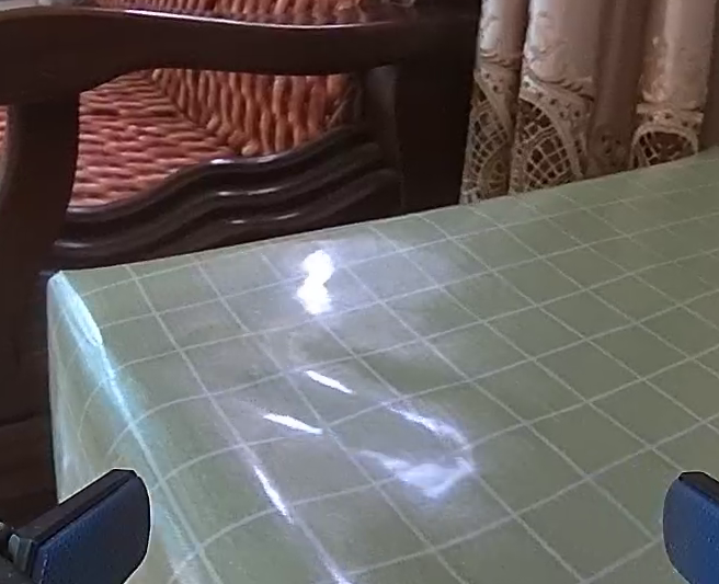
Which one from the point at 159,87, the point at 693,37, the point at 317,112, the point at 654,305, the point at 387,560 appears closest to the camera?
the point at 387,560

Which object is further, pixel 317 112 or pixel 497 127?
pixel 317 112

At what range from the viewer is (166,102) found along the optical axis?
4.424 feet

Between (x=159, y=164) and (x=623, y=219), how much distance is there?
2.107ft

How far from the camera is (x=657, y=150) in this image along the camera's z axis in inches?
26.79

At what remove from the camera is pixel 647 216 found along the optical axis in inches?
19.67

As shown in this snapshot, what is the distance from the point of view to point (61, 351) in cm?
37.9

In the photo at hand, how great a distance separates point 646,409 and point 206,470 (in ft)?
0.578

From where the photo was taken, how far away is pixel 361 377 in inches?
13.23

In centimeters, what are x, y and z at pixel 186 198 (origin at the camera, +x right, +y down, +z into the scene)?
(-16.5, -8.8, 76.7)

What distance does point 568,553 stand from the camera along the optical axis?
9.87 inches

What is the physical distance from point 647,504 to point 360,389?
12.2 cm

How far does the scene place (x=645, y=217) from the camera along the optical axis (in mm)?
499

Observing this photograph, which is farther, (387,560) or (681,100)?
(681,100)

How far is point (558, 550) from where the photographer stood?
0.252 meters

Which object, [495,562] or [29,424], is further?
[29,424]

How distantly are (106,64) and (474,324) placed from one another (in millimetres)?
405

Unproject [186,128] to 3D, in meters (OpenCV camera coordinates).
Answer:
(-0.259, -0.242, 1.189)

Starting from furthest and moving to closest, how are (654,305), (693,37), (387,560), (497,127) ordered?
(497,127), (693,37), (654,305), (387,560)

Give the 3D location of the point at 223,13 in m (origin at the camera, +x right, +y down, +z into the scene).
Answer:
(-0.205, -0.410, 1.156)

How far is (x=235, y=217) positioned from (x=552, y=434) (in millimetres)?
537

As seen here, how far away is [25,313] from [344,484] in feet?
1.625

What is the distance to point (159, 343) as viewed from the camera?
35.2cm
